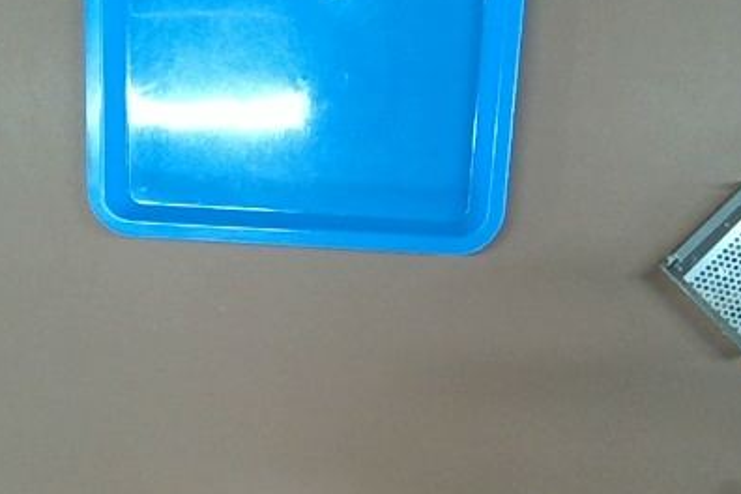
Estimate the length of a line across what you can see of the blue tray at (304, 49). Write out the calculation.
Physical size ≈ 33.1 cm
Opposite edges: (86, 58), (515, 77)
Size in the image = √((515 - 86)² + (77 - 58)²) = 429 px
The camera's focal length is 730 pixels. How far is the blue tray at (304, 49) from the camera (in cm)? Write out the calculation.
Depth = focal length × physical size / size in the image = 730 × 33.1 / 429 = 56.3 cm
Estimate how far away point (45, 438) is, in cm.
64.9
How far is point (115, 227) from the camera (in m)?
0.584
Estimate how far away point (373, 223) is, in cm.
59.6
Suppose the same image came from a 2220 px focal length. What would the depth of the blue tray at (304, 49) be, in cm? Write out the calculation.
Depth = focal length × physical size / size in the image = 2220 × 33.1 / 429 = 171.3 cm
